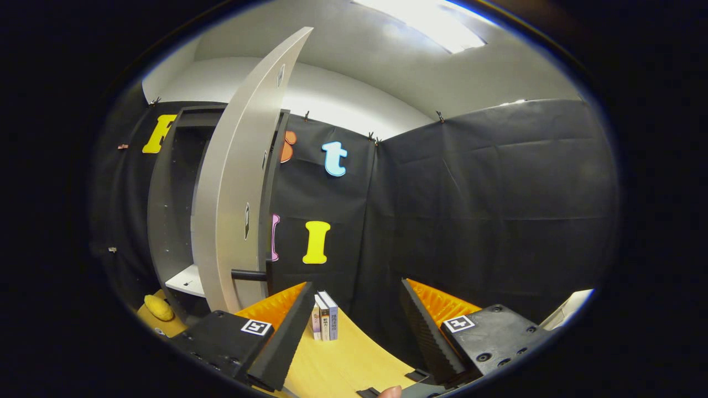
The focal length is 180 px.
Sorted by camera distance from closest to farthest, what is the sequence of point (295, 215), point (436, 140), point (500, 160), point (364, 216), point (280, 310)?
point (280, 310), point (500, 160), point (436, 140), point (295, 215), point (364, 216)

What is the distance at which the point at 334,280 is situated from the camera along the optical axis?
1.17 m

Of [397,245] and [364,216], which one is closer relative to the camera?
[397,245]

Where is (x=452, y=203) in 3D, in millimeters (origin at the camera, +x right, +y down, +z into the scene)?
(453, 2, 745)

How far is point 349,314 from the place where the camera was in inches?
46.97

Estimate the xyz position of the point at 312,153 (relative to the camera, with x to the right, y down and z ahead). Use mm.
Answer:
(-290, -383, 1153)

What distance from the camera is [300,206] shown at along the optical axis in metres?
1.09

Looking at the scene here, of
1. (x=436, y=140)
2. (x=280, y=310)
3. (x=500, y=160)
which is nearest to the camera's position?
(x=280, y=310)

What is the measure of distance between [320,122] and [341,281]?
4.426ft

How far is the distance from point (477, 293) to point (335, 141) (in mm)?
1370

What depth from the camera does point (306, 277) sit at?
3.529 ft

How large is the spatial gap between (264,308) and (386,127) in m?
1.80

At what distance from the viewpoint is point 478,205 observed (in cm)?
63.0

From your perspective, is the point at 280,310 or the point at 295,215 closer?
the point at 280,310

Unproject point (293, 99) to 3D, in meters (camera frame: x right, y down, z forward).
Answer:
(-0.480, -0.928, 1.116)

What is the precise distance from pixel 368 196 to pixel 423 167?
52.8 centimetres

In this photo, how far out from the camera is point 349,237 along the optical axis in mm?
1253

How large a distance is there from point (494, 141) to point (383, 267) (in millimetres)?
1018

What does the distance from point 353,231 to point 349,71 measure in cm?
188.3

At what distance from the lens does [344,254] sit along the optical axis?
1.22 meters

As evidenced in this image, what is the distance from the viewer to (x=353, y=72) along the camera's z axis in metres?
1.46

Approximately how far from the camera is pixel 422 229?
33.83 inches
